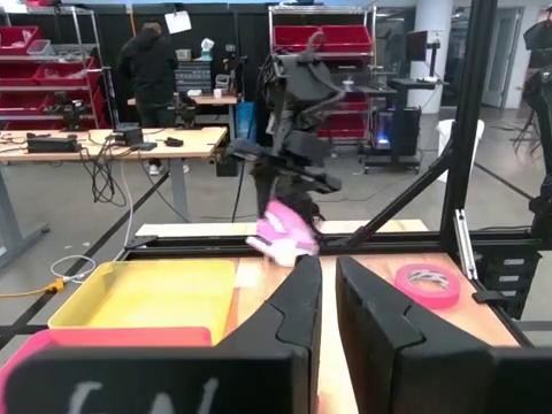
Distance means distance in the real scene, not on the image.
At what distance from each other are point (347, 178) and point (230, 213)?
1.372 m

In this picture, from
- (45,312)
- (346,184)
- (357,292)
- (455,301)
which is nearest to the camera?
(357,292)

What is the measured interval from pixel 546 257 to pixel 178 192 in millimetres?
2487

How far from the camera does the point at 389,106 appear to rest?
12.405 feet

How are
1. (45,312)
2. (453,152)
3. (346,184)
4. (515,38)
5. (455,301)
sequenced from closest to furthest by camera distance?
1. (455,301)
2. (453,152)
3. (45,312)
4. (346,184)
5. (515,38)

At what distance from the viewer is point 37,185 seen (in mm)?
3950

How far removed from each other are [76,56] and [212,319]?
4.148 metres

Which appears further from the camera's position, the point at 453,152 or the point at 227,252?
the point at 227,252

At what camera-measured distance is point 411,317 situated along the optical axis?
0.217 ft

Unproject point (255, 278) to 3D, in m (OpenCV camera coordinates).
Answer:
(-0.040, 0.146, 0.761)

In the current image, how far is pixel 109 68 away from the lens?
4179 mm

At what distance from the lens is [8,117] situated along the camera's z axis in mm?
3914

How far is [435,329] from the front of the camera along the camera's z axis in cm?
6.2

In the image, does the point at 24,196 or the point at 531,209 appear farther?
the point at 24,196

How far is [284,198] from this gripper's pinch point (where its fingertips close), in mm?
453

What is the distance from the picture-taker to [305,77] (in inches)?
20.06

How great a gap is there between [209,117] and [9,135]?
6.219ft

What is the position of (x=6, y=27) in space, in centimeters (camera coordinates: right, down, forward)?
(-269.0, -179.9, 385.6)

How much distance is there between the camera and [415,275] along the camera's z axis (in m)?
0.733

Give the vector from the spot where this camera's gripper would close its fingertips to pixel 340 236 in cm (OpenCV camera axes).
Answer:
(13.6, 4.8, 75.5)

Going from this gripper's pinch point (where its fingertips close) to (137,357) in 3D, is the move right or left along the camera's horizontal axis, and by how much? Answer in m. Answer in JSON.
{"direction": "left", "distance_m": 0.030}

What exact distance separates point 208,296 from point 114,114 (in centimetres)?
422.2

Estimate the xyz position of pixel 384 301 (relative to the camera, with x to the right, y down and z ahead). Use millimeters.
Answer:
(22, 19, 73)

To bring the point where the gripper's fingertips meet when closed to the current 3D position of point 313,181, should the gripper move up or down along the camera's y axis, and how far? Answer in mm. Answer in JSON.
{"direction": "up", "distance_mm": 59}

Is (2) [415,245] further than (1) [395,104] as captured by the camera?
No

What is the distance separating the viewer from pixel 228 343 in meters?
0.061

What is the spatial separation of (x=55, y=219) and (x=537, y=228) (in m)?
3.400
